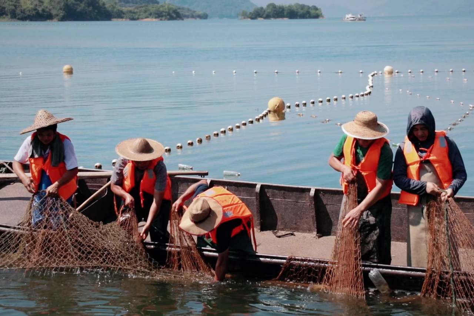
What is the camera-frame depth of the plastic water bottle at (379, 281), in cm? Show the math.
Edges: (370, 269), (387, 293)
Actual span across the line of sight ≈ 30.0 cm
Span in pixels = √((387 − 370)² + (293 − 269)²) = 29 px
Focal length ≈ 650 px
Depth = focal length × actual span / span in pixels = 650 × 30.0 / 29 = 672.4 cm
